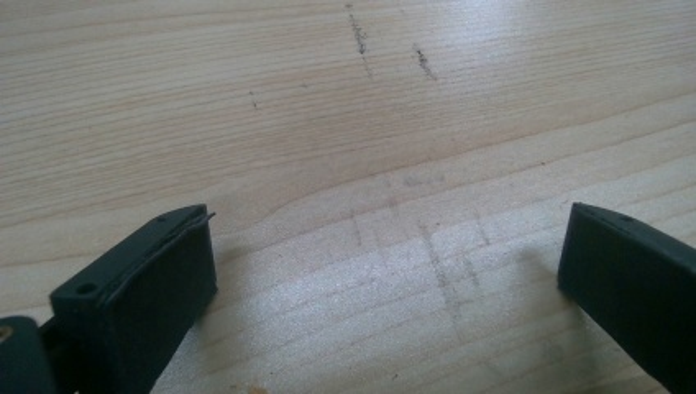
Please verify whether the lens is less than 0.16 m from point (199,266). Write 1 for yes and 0 for no. 1
depth of point (256,363)
(in metres) Reply in plain English. Seen from the camera, point (256,363) lies at a depth of 0.092 m.
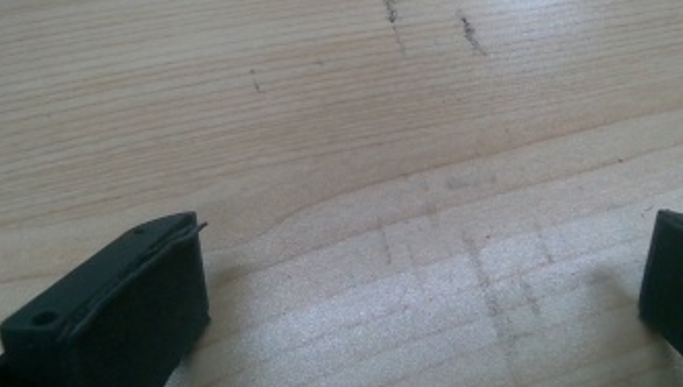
Please verify whether the lens is less than 0.3 m from point (297,121). Write 1 for yes and 0 for no. 1
depth of point (181,255)
(in metres) Reply in plain English. Seen from the camera, point (181,255) lies at a depth of 0.078 m.
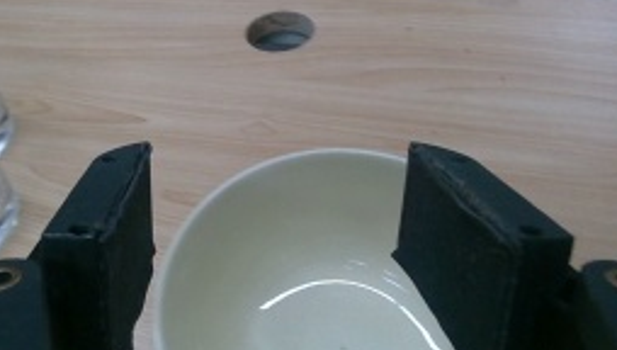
Please verify whether the lens is less than 0.2 m from point (214,98). Write 1 for yes and 0 for no. 0
depth of point (27,290)
(in metres) Reply in plain English. Seen from the camera, point (27,290) lies at a depth of 0.060 m.
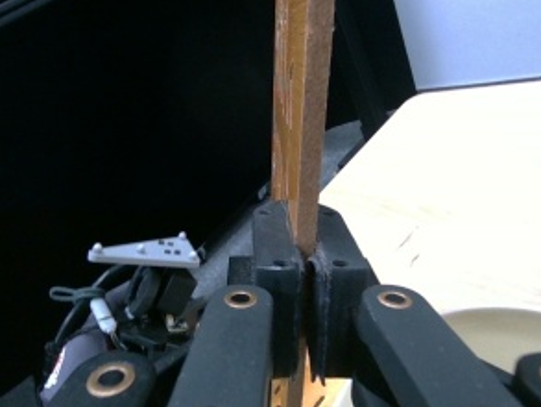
Please verify whether the lens is less than 2.8 m from point (21,276). Write 1 for yes and 0 for no. 1
depth of point (233,106)
(in metres) Reply in plain English. Seen from the camera, point (233,106) lies at a depth of 1.520 m.
